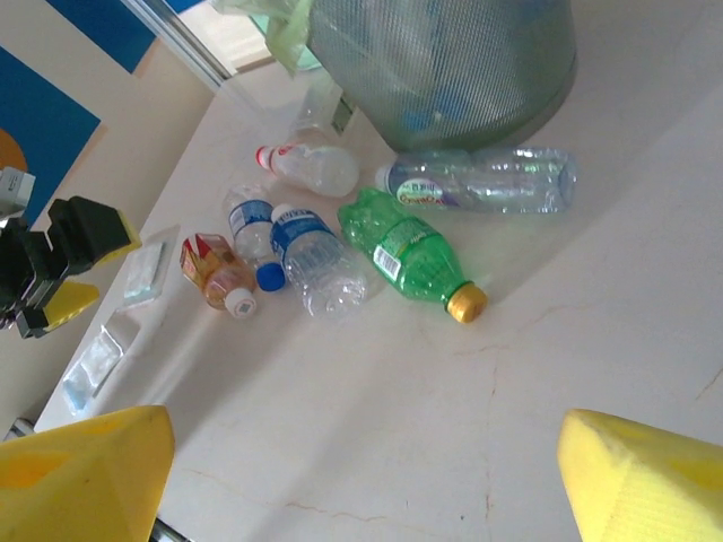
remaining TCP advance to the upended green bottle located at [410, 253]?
Only counting the approach direction, the upended green bottle located at [410, 253] is forward of the fingertip plane by 258 millimetres.

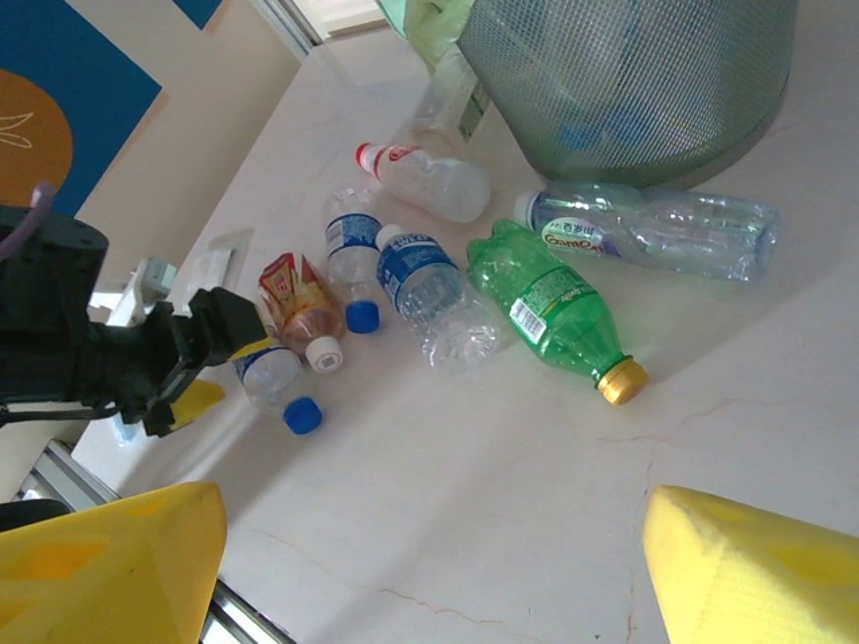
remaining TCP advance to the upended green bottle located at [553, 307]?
Only counting the approach direction, the upended green bottle located at [553, 307] is forward of the fingertip plane by 249 millimetres.

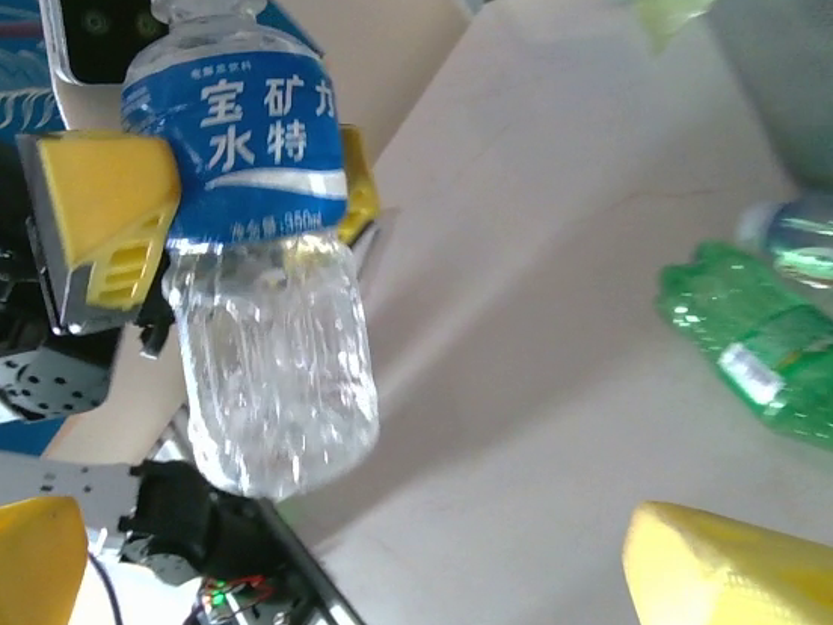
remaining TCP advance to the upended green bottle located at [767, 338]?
Only counting the approach direction, the upended green bottle located at [767, 338] is forward of the fingertip plane by 203 millimetres.

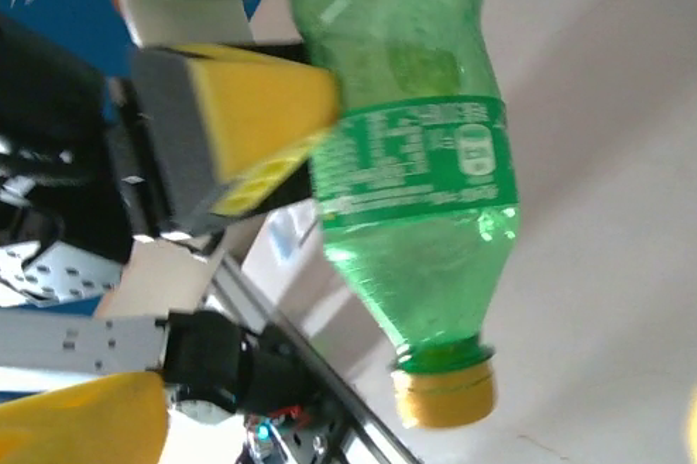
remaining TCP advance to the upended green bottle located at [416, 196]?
Only counting the approach direction, the upended green bottle located at [416, 196] is forward of the fingertip plane by 65 millimetres.

